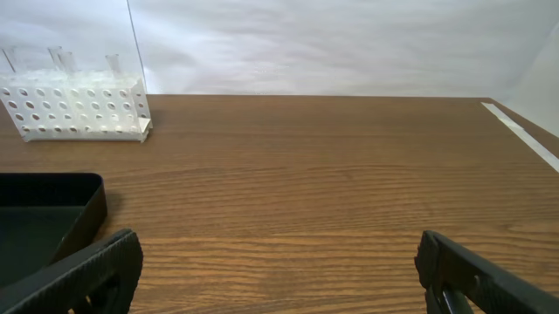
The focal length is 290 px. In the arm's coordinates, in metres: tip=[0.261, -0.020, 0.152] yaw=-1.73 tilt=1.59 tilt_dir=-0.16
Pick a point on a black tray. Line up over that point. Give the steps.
Black tray: at (53, 203)
Going straight down, the gripper lands: below the image
Gap right in the image ≈ -0.266 m
Gap up in the image ≈ 0.162 m
Image right, in the arm's axes = (cos(yaw), sin(yaw)) = (cos(-1.73), sin(-1.73)) = (-0.159, -0.987)
Image up, in the arm's axes = (-sin(yaw), cos(yaw)) = (0.987, -0.159)
Move = gap right × image right + gap up × image up = -0.266 × (-0.159, -0.987) + 0.162 × (0.987, -0.159) = (0.202, 0.237) m
New position = tip + move = (0.261, -0.020) + (0.202, 0.237) = (0.463, 0.217) m
Length of the move = √(0.202² + 0.237²) = 0.311 m
Lined up already (within 0.02 m)? 0.311 ≥ 0.02, so no
